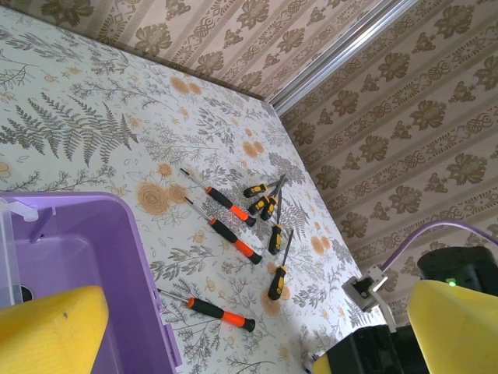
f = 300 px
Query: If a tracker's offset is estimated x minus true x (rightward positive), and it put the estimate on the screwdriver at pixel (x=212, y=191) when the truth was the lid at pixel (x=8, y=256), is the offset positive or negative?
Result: Positive
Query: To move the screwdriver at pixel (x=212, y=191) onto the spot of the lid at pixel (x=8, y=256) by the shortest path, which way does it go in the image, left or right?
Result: Left
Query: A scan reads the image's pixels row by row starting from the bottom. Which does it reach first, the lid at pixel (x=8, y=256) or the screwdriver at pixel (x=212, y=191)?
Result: The lid
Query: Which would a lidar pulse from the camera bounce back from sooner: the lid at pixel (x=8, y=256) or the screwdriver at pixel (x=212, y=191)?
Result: The lid
